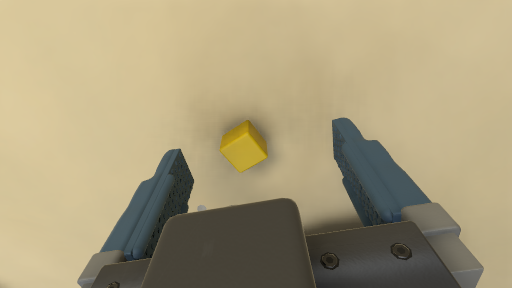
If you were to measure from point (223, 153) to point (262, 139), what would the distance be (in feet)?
0.106

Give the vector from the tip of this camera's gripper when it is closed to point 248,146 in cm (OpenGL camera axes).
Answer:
(-0.7, 0.4, -1.1)

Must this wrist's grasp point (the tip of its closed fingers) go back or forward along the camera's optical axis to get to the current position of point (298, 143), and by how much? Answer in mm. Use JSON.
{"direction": "forward", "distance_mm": 36}

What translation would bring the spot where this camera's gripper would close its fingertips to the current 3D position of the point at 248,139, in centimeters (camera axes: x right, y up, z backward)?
(-0.7, 0.8, -0.8)

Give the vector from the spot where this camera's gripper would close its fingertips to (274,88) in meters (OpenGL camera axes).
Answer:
(0.011, 0.044, -0.013)

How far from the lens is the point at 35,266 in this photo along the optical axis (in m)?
0.273

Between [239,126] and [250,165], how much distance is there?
30mm

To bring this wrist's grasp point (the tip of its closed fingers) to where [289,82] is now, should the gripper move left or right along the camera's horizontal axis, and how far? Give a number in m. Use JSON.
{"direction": "right", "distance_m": 0.022}

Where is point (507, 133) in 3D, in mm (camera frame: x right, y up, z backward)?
(199, 8, -193)

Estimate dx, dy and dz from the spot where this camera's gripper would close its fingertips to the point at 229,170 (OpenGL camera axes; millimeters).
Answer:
(-24, -17, -49)

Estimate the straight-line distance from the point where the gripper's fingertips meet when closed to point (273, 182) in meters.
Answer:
0.065

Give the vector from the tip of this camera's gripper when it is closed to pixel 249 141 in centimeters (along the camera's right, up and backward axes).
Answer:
(-0.6, 0.7, -0.9)

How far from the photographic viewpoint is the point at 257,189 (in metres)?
0.219

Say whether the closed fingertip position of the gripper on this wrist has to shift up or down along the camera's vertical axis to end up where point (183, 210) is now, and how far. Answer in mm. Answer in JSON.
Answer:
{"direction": "down", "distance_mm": 32}

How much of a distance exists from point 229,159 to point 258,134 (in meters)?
0.029

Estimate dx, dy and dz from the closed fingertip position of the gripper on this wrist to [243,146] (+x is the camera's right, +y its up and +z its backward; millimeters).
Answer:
(-10, 4, -11)

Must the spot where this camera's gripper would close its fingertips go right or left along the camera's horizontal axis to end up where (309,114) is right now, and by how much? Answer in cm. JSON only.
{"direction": "right", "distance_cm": 3.8}

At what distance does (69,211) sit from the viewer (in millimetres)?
230

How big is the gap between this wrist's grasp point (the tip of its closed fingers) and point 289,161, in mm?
53

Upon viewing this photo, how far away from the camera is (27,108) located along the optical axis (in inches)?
6.91
